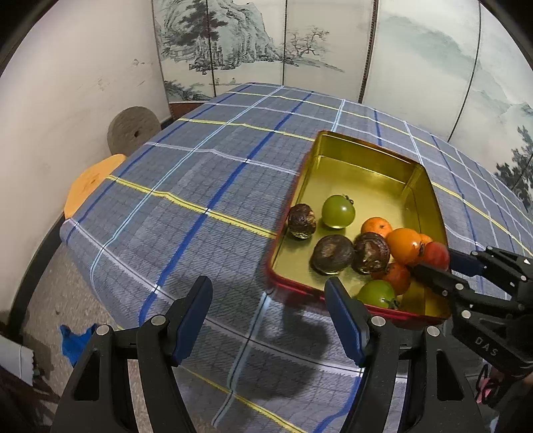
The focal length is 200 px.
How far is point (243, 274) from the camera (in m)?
0.191
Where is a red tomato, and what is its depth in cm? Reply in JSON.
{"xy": [435, 254], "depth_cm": 12.5}
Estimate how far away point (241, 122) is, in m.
0.385
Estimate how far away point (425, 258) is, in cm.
13.4
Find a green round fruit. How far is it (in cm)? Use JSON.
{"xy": [337, 209], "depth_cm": 20.3}
